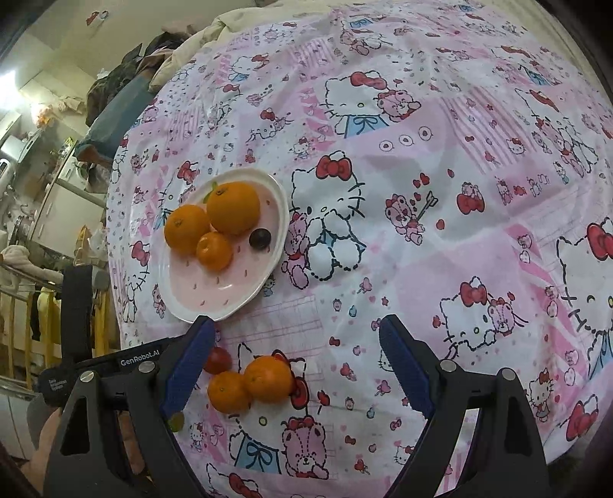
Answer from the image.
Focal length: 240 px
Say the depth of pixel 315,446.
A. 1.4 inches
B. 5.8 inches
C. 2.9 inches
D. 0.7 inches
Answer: B
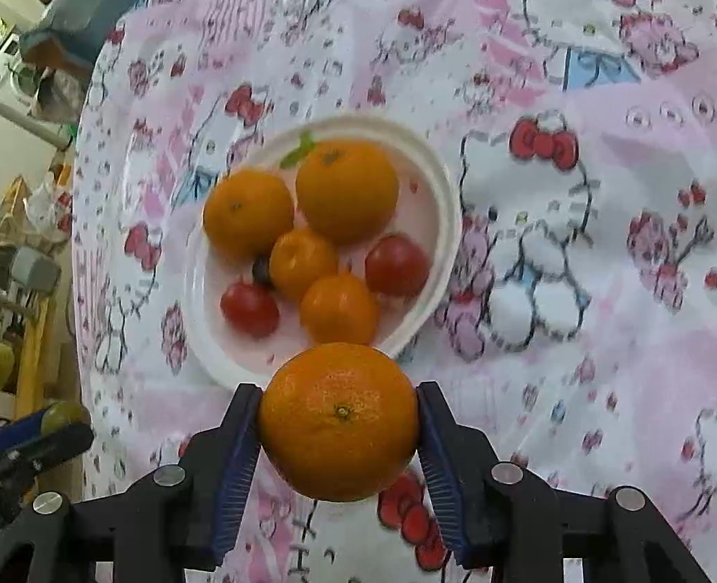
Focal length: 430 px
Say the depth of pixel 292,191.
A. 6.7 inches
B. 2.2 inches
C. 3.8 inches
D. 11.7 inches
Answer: D
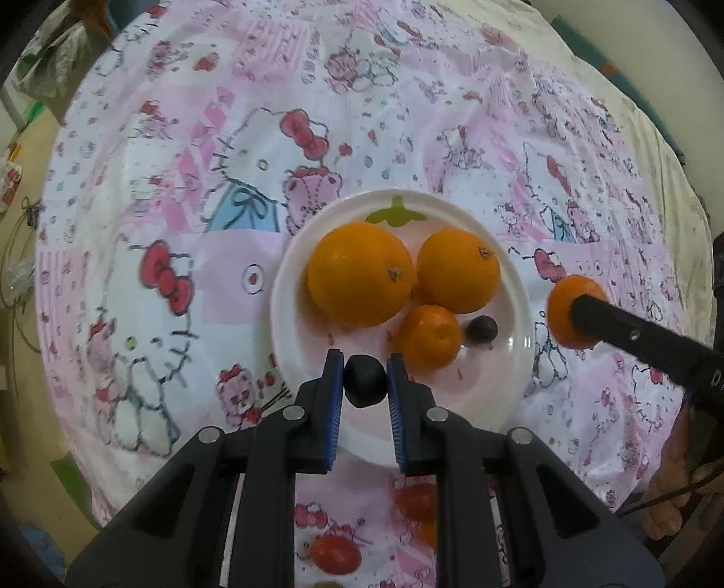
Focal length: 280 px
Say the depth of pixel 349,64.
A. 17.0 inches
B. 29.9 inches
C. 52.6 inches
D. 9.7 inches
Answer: D
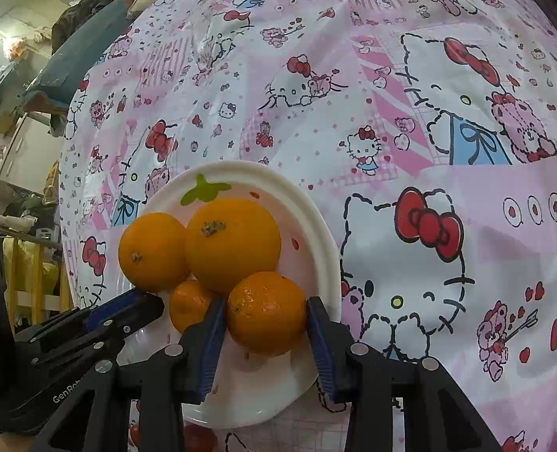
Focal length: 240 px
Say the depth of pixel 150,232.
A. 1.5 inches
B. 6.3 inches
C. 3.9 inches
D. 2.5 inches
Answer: B
